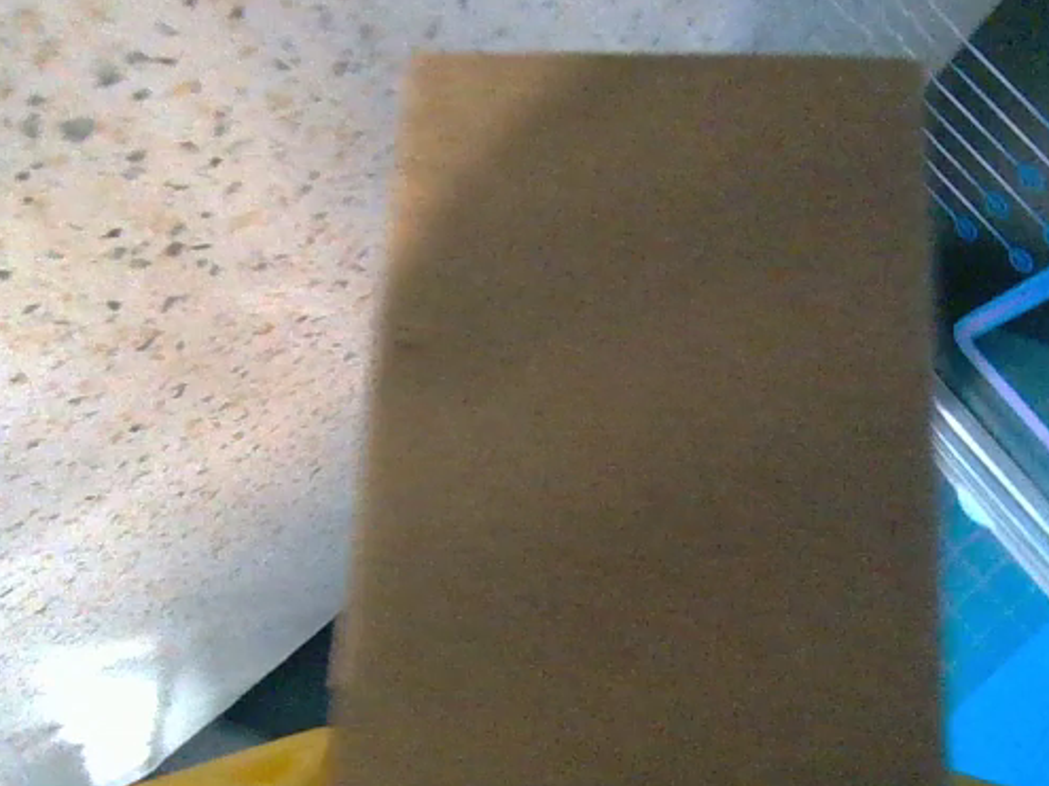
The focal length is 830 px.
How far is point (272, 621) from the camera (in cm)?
43.8
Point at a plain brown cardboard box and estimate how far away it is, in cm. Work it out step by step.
Location: (636, 751)
Opposite edges: (361, 519), (931, 519)
Span in the image = 931 - 361 = 570 px
Physical span ≈ 3.6 cm
Distance = focal length * physical span / span in the image = 830 * 3.6 / 570 = 5.2 cm
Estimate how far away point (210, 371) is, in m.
0.153
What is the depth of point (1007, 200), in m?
0.523
